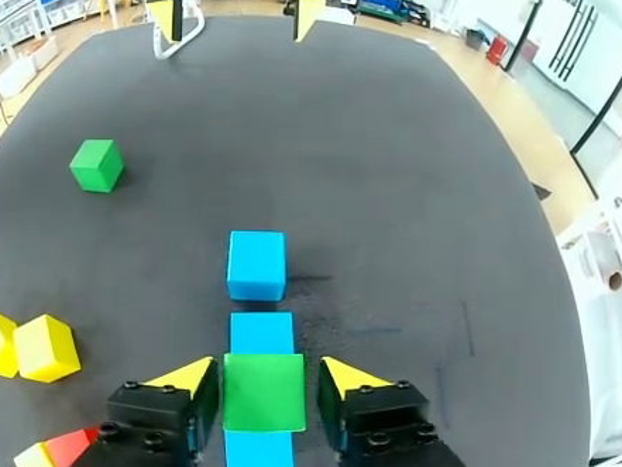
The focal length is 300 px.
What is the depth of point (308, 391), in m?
0.149
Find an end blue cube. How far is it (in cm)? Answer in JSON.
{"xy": [255, 277], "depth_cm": 15.0}
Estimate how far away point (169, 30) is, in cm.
15.8
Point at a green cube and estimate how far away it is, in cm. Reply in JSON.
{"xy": [261, 384], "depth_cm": 10.4}
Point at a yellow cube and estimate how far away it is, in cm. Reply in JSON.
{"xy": [45, 344], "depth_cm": 11.9}
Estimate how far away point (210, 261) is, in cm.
18.1
